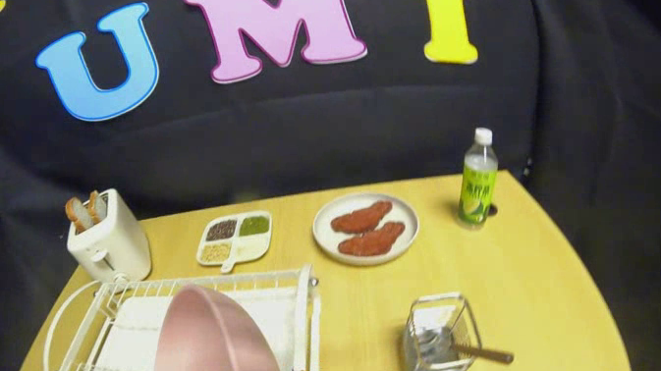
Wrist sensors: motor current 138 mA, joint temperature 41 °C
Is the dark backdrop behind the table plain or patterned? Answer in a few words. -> Plain, with some creases
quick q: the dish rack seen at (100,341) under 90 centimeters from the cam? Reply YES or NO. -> YES
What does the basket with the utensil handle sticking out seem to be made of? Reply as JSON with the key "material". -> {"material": "metal wire"}
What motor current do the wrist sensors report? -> The motor current is 138 mA.
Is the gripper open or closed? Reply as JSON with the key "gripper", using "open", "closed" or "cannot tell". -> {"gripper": "cannot tell"}
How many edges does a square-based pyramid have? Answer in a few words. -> Eight edges
